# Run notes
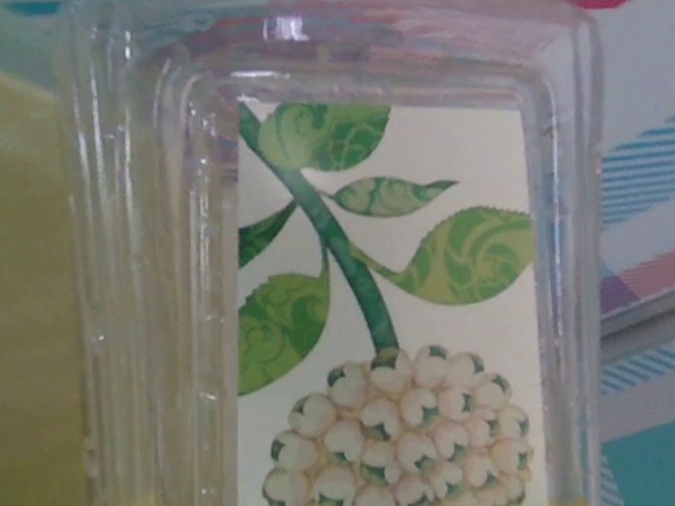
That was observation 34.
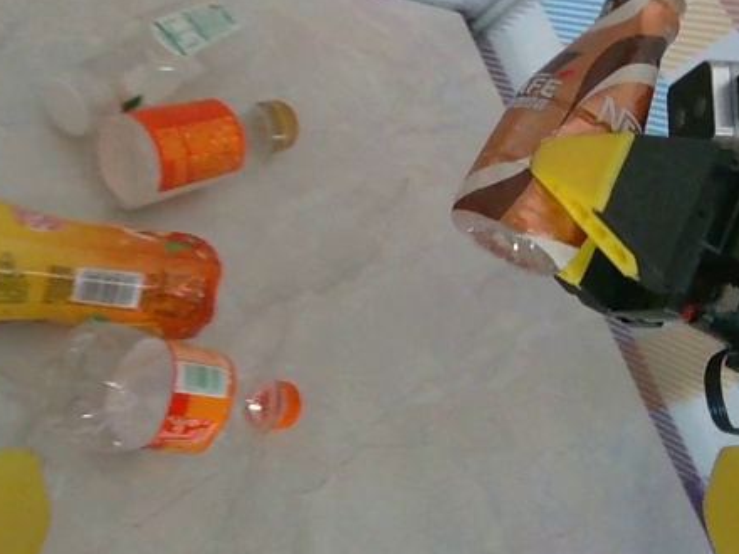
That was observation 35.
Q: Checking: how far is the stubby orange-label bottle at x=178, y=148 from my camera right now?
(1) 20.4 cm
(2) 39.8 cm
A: 2
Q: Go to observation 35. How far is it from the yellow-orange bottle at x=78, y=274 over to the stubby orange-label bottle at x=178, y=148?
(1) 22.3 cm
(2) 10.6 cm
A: 2
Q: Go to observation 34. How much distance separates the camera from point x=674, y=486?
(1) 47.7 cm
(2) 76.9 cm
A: 1
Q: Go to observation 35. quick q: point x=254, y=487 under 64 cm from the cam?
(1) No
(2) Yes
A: 2
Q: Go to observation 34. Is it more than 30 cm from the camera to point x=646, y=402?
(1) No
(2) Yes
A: 2
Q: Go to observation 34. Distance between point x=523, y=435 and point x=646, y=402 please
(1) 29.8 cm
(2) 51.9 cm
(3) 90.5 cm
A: 2
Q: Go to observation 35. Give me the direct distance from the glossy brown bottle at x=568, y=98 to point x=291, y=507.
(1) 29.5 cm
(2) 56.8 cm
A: 1
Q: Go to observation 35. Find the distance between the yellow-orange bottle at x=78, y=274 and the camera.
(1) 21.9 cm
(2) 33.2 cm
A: 2
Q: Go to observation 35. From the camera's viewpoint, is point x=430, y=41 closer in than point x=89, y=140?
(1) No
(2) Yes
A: 1
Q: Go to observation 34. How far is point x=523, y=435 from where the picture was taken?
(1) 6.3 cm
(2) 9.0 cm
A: 1
